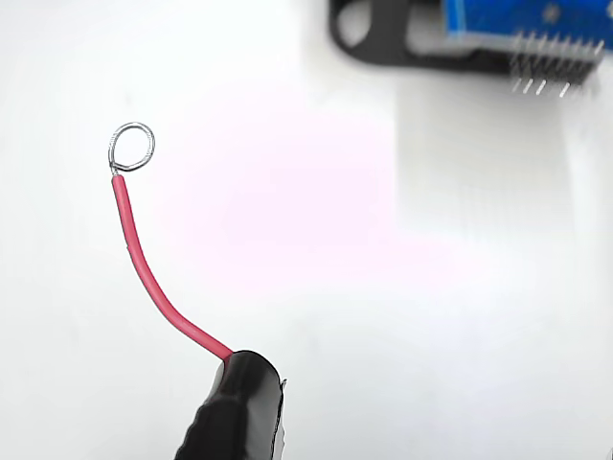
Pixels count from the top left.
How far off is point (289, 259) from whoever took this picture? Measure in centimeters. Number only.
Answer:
29.0
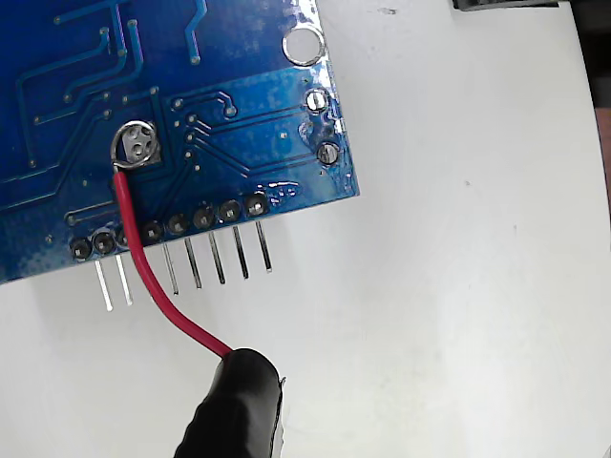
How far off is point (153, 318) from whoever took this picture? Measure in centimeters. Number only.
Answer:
21.1
